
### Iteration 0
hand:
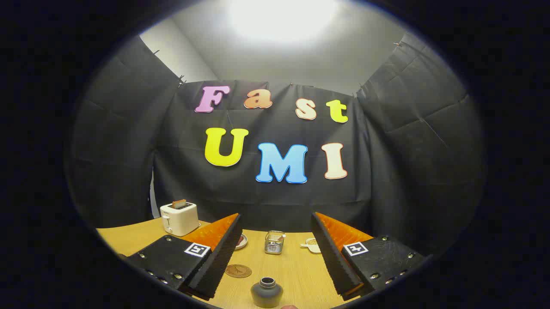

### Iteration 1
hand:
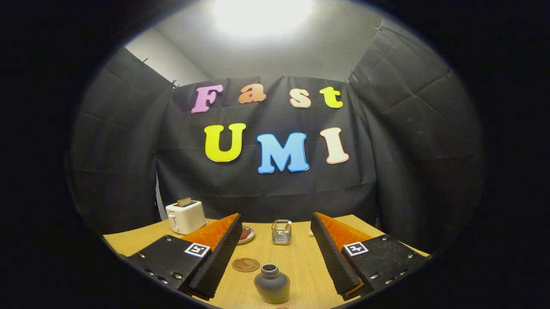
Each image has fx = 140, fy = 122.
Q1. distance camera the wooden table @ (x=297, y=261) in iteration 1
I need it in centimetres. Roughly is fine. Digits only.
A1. 33


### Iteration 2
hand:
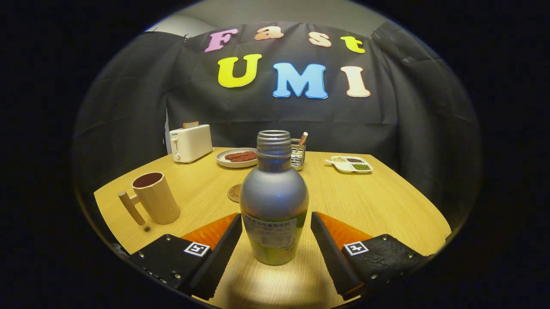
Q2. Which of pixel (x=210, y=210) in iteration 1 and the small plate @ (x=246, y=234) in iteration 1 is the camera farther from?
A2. pixel (x=210, y=210) in iteration 1


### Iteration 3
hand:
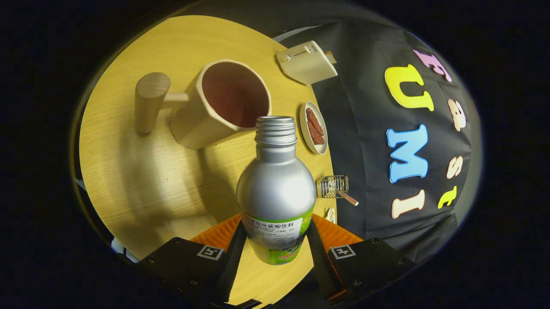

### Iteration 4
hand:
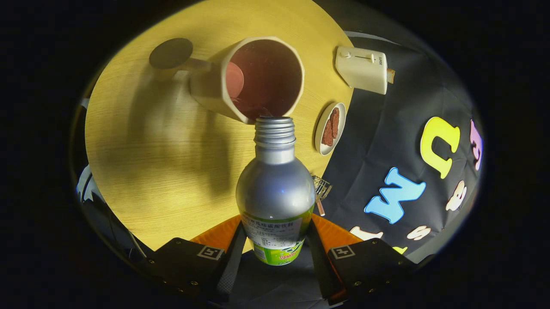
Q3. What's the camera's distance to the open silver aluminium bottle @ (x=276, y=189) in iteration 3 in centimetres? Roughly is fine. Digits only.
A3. 9

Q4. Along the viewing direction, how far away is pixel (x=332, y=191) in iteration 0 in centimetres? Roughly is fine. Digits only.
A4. 82

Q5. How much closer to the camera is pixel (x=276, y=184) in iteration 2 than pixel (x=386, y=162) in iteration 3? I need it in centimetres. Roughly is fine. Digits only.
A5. 48

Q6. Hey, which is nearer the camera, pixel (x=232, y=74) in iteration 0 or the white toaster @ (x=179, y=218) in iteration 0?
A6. white toaster @ (x=179, y=218) in iteration 0

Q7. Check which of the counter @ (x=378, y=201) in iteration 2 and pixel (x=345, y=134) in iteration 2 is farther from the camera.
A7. pixel (x=345, y=134) in iteration 2

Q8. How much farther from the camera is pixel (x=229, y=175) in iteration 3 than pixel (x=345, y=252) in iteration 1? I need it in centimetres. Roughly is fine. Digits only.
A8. 18

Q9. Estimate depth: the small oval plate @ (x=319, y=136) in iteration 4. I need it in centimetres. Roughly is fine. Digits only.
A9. 41

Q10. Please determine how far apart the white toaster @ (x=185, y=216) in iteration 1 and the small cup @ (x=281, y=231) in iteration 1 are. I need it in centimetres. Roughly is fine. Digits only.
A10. 46

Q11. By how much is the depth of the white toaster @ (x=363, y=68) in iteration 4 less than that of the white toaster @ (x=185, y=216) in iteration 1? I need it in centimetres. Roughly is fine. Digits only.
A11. 26

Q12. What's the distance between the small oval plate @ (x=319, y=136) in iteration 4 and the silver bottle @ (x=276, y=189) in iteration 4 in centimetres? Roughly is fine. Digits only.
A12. 36

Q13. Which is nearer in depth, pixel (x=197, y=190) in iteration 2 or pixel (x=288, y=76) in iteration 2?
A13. pixel (x=197, y=190) in iteration 2

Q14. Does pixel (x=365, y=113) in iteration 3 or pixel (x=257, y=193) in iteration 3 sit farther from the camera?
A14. pixel (x=365, y=113) in iteration 3

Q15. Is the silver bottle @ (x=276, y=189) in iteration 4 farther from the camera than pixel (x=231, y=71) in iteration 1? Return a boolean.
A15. False

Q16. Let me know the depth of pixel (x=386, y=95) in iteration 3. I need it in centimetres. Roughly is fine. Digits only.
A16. 50

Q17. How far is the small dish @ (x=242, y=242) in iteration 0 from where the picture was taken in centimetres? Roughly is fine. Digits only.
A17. 52

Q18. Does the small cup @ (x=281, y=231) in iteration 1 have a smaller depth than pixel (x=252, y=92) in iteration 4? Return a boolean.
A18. False

